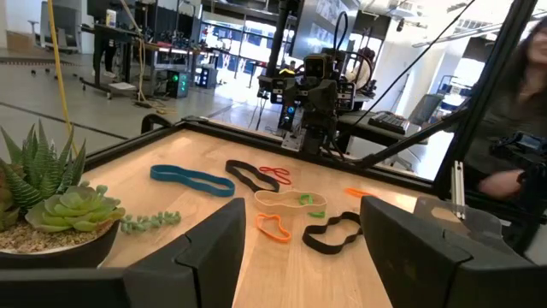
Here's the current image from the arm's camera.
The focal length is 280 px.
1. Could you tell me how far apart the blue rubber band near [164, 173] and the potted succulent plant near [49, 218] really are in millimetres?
It comes to 256 millimeters.
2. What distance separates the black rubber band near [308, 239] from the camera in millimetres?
Somewhere near 406 millimeters.
